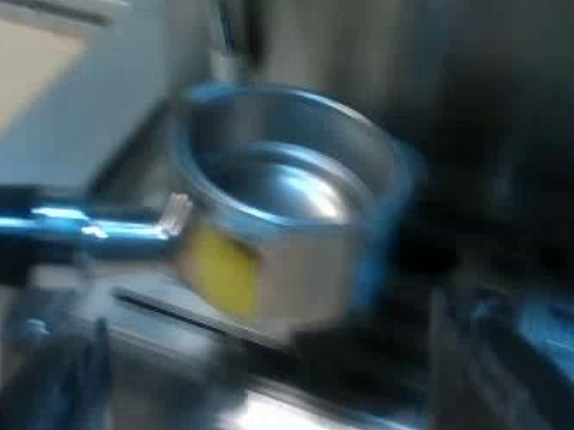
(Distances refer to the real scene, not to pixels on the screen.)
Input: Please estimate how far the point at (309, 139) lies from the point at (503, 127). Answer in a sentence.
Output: The straight-line distance between the point at (309, 139) and the point at (503, 127) is 10.1 centimeters.
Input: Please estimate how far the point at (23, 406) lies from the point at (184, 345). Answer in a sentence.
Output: The straight-line distance between the point at (23, 406) and the point at (184, 345) is 23.3 centimeters.
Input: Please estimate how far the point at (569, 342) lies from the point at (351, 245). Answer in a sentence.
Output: The straight-line distance between the point at (569, 342) and the point at (351, 245) is 10.9 centimeters.
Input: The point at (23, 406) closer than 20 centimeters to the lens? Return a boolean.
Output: True
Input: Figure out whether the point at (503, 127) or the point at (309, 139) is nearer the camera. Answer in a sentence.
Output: Of the point at (309, 139) and the point at (503, 127), nearest the camera position is the point at (309, 139).
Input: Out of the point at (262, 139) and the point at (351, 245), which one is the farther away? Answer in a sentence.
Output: Of the two, the point at (262, 139) and the point at (351, 245), the farther is the point at (262, 139).
